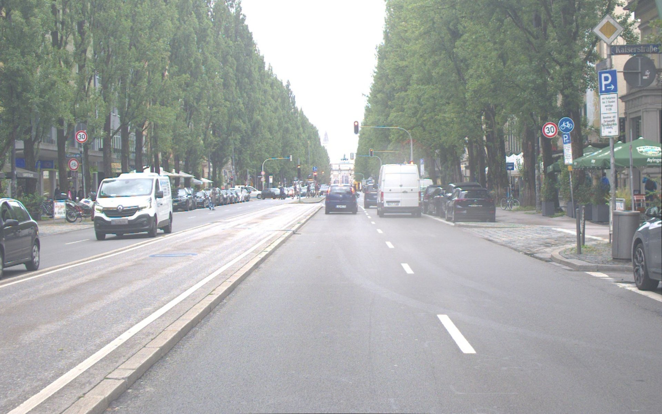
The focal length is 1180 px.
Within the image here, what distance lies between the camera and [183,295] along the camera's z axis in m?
15.2

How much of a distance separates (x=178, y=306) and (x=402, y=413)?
246 inches

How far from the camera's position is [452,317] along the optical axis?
44.4 ft

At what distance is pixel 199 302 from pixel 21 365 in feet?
16.0

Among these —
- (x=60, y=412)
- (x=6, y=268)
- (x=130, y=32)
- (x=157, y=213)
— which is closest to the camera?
(x=60, y=412)

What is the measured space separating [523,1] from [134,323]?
38625 millimetres

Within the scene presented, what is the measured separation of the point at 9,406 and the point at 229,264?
1323cm

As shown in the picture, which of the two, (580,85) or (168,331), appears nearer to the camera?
(168,331)

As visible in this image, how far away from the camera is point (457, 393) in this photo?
28.7ft

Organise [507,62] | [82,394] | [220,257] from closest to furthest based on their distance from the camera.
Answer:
[82,394], [220,257], [507,62]

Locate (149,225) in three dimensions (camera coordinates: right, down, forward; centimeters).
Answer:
(-553, 68, 3648)

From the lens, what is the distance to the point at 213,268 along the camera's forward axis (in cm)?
1999

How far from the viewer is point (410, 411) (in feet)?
26.2

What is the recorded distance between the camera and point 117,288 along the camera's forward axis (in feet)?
53.3

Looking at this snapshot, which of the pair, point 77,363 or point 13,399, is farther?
point 77,363

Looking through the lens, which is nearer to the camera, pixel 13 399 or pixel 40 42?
pixel 13 399

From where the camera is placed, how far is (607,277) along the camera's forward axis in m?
19.0

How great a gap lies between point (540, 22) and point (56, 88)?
24.4 metres

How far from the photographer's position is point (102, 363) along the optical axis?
9.44m

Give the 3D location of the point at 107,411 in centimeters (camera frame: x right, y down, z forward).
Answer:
(-144, 135, 767)

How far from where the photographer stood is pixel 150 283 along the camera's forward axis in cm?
1683

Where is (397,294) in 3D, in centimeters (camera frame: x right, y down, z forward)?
(95, 126, 1640)

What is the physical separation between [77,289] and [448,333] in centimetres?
630
